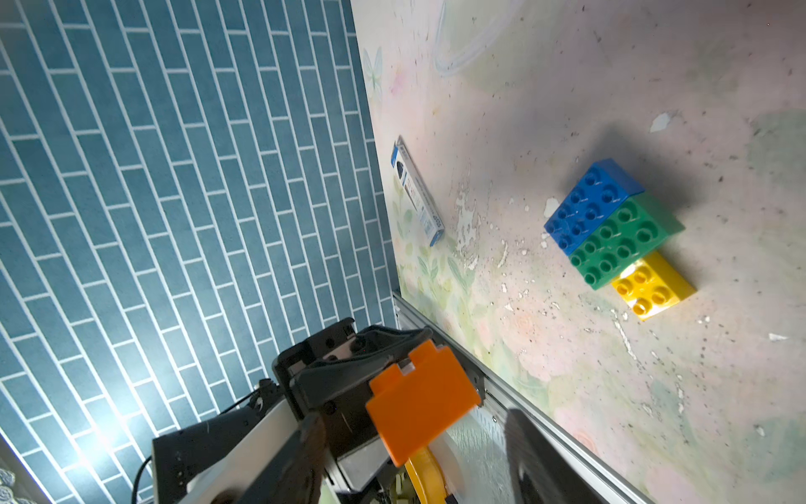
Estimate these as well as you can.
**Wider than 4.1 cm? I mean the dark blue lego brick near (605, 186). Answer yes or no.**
no

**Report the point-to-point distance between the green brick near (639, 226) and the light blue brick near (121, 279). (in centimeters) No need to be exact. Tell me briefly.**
I get 82 cm.

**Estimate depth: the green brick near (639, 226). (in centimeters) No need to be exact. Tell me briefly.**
18 cm or so.

